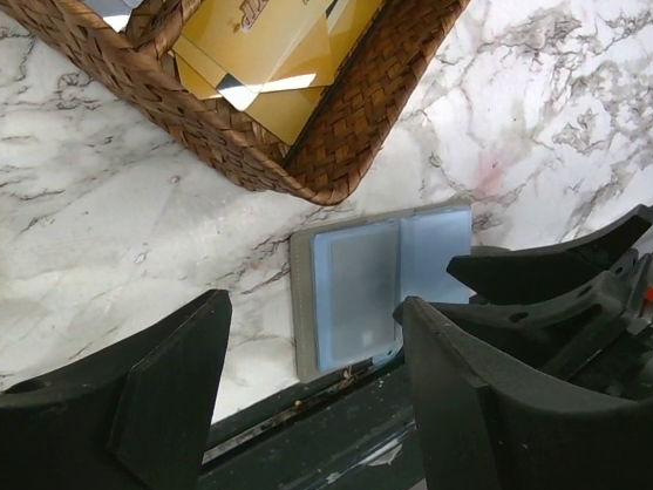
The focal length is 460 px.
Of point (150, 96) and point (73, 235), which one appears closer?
point (150, 96)

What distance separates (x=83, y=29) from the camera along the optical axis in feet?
0.479

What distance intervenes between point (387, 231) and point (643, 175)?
38.8 cm

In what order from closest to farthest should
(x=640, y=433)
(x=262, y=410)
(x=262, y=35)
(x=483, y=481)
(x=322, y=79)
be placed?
(x=640, y=433)
(x=483, y=481)
(x=262, y=35)
(x=322, y=79)
(x=262, y=410)

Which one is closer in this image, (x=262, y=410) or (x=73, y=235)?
(x=73, y=235)

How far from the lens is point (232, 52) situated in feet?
0.764

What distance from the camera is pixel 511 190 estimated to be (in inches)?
15.42

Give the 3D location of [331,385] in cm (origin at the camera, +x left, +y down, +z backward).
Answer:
(-0.3, 10.3, -33.7)

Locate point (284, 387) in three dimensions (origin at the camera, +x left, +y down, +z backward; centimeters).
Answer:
(2.8, 9.5, -30.5)

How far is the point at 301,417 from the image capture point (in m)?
0.323

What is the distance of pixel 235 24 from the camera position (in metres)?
0.230

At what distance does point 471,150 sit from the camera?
355 mm

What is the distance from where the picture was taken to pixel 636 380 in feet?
0.671

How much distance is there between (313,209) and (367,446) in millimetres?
200

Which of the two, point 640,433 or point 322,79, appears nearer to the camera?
point 640,433

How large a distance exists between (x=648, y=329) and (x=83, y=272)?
253mm

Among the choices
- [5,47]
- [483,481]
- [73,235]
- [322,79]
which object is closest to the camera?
[483,481]

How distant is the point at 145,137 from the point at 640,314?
0.234 m

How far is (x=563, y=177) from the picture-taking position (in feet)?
1.409

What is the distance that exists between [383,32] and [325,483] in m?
0.314

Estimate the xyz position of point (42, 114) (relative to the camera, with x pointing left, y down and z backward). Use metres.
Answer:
(0.125, -0.057, -0.202)

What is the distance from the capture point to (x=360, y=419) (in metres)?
0.352

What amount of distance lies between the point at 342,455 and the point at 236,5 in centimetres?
31.1
